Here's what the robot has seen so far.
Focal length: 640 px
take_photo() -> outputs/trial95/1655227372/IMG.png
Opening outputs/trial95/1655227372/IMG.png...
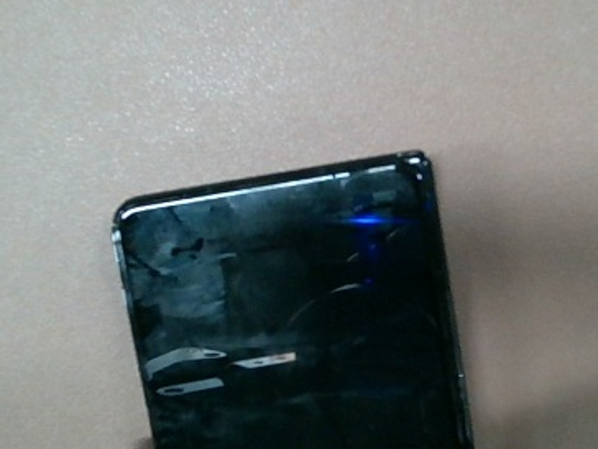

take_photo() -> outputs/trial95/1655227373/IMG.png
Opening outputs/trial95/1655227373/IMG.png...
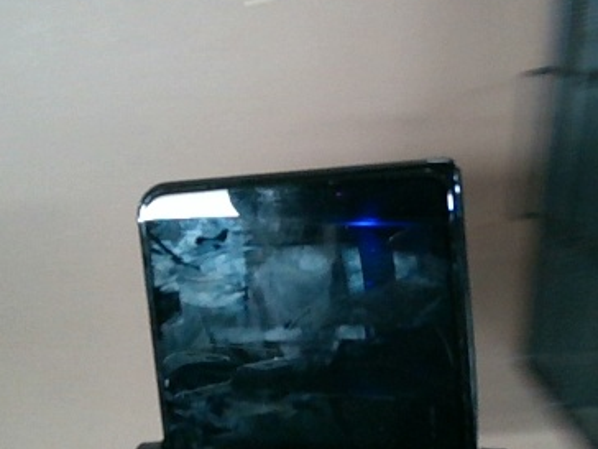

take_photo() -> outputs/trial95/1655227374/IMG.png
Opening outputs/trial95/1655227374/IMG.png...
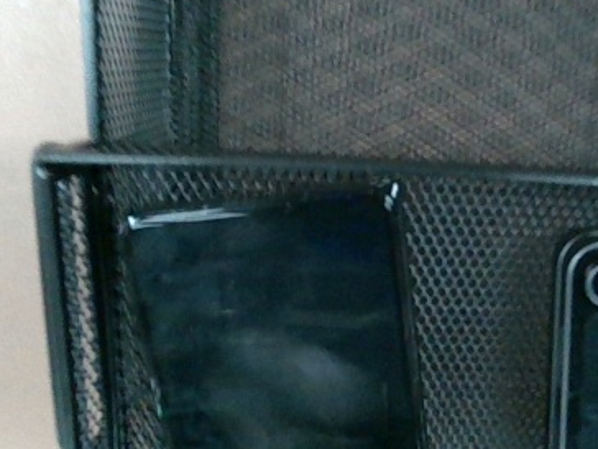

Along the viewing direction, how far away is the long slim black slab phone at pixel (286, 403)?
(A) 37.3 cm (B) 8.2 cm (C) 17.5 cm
C
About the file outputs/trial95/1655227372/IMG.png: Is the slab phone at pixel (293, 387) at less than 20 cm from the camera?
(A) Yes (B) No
A
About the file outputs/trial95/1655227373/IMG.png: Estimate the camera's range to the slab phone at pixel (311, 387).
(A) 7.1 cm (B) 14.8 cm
B
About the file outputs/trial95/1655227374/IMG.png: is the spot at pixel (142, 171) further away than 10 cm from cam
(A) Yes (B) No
A
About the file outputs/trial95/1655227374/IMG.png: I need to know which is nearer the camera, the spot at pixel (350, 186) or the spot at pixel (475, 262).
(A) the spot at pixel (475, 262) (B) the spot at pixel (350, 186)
B
